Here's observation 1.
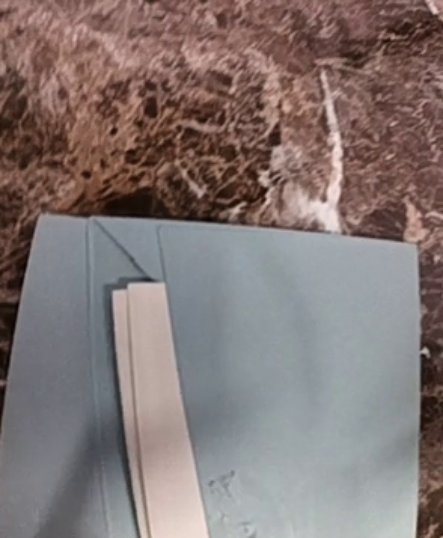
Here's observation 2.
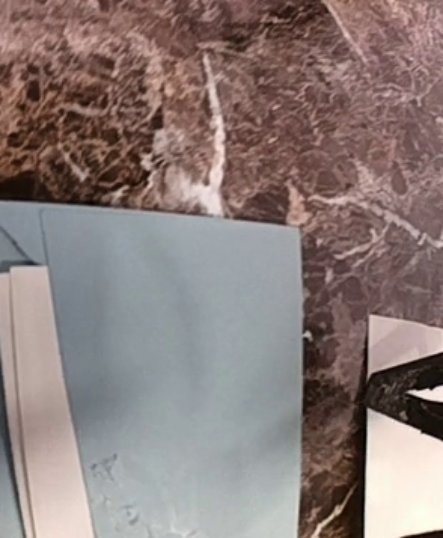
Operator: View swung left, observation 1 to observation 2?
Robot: No
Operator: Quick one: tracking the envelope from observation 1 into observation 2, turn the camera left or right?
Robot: Left
